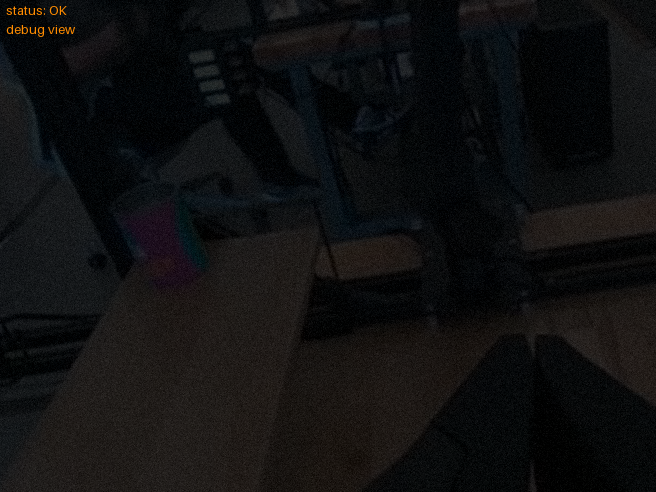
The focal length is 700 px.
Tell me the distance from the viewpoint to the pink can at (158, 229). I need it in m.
0.68 m.
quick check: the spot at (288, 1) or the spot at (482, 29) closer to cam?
The spot at (482, 29).
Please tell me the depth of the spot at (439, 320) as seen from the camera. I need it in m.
0.80 m.
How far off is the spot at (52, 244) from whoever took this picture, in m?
3.32 m.
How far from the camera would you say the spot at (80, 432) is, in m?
0.57 m.
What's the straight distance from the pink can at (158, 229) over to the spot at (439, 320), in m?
0.32 m.
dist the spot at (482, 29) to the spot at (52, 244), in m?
2.24 m.
